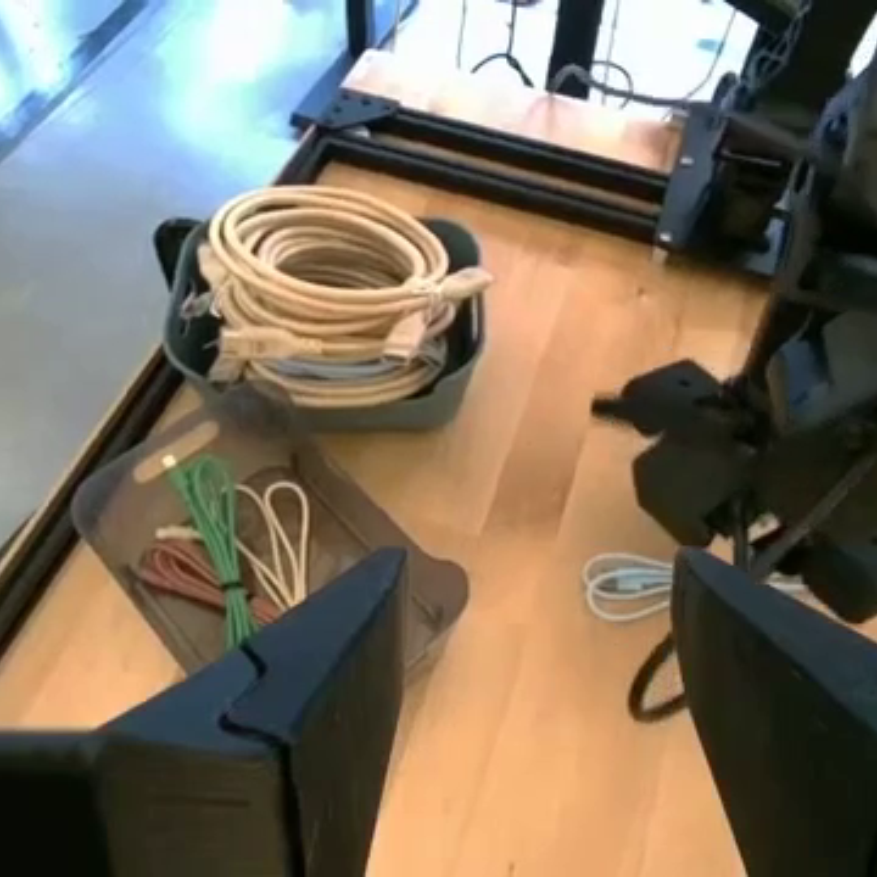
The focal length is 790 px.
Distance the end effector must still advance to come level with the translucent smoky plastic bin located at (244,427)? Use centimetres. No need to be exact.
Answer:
39 cm
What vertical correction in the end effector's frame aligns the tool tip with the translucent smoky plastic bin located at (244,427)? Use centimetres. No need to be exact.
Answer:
Down: 11 cm
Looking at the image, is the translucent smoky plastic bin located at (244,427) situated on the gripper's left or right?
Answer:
Left
